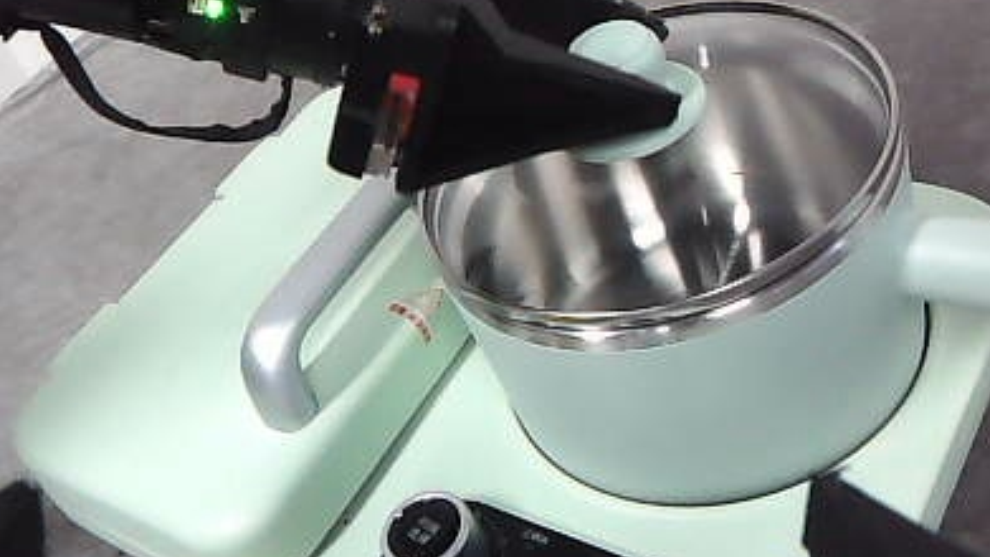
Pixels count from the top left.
To centre the lid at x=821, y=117 in a zoomed-in view, which direction should the view window pan, left or right?
[A] right [B] left
Answer: A
To turn away from the lid, should the wrist camera pan right or left?
[A] right [B] left
Answer: B
